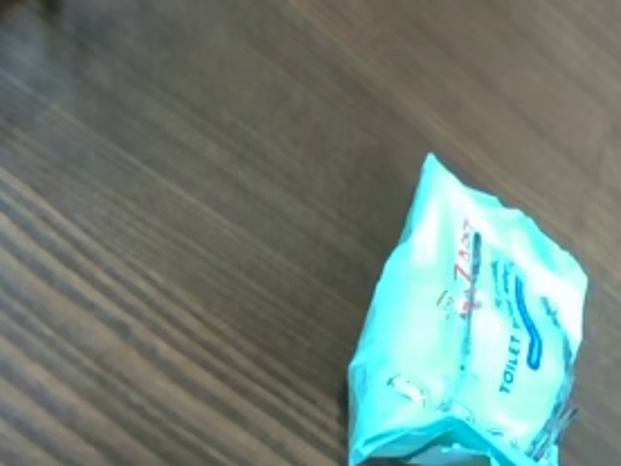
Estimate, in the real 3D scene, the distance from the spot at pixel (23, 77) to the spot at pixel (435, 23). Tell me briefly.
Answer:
Roughly 18.0 centimeters in a straight line.
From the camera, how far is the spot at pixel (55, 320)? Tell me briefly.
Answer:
19.7 centimeters or so.
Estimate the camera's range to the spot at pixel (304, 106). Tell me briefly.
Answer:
Its depth is about 26.7 centimeters.
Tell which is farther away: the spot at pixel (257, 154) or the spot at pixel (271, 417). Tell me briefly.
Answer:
That would be the spot at pixel (257, 154).
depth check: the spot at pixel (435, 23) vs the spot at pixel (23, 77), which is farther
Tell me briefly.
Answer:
My answer is the spot at pixel (435, 23).
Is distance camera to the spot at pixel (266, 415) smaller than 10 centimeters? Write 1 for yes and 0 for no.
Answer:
0
